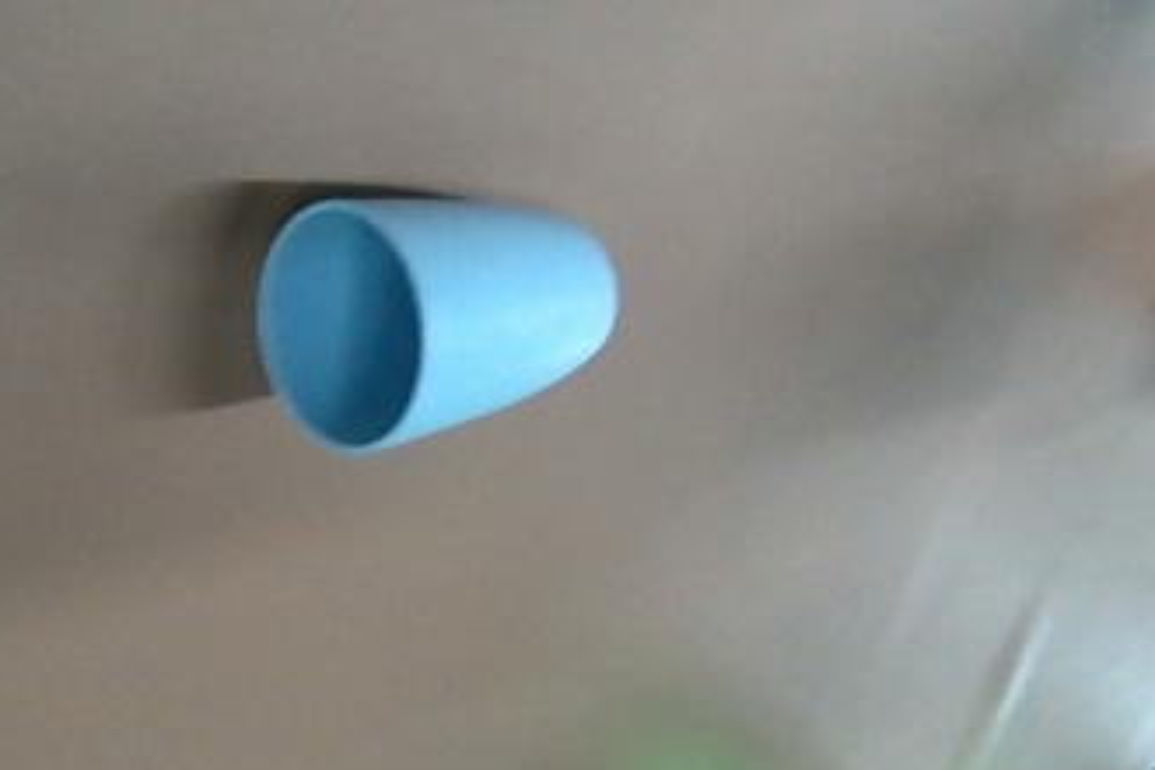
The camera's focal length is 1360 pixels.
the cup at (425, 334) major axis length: 12 cm
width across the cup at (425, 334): 7 cm
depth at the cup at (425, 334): 39 cm
